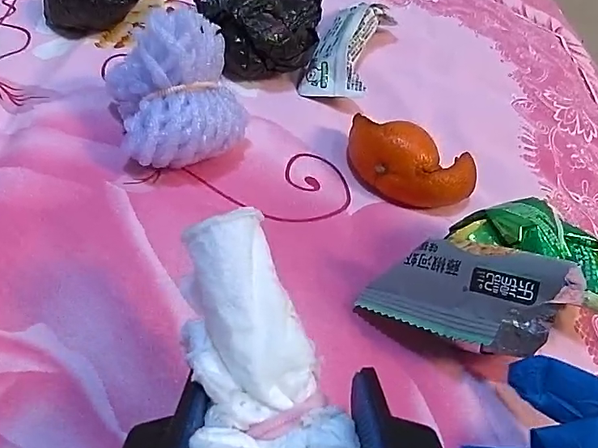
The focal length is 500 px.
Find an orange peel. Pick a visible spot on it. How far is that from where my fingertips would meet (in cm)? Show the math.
Where the fingertips would meet: at (284, 385), depth ≈ 13.1 cm
Orange peel: at (405, 160), depth ≈ 24.0 cm
Ahead = object depth − fingertip depth = 24.0 − 13.1 = 10.9 cm
Right of the fingertips ≈ 6.0 cm
Down from the fingertips ≈ -8.2 cm
Total distance = √(ahead² + right² + down²) = √(10.9² + 6.0² + (-8.2)²) = 14.9 cm
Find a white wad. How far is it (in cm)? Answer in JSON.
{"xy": [263, 378], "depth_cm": 10.4}
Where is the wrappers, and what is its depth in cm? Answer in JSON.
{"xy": [494, 289], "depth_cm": 16.2}
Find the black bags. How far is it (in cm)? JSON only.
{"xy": [259, 27], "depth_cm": 25.6}
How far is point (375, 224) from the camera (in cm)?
23.5
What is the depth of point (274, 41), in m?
0.259
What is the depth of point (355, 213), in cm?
23.8
